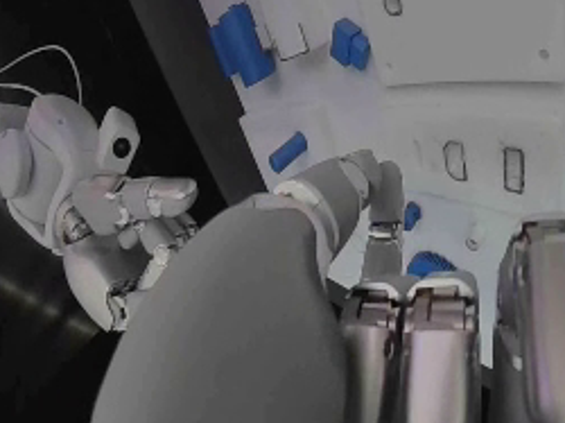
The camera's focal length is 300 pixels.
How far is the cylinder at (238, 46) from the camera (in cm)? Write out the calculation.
Real span: about 5.8 cm
Opposite edges: (223, 14), (257, 83)
Apparent span = sqrt((257 - 223)^2 + (83 - 14)^2) = 77 px
Distance from the camera = focal length * real span / apparent span = 300 * 5.8 / 77 = 22.6 cm
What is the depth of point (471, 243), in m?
0.19
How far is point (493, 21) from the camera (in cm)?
11.3
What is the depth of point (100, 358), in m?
0.97
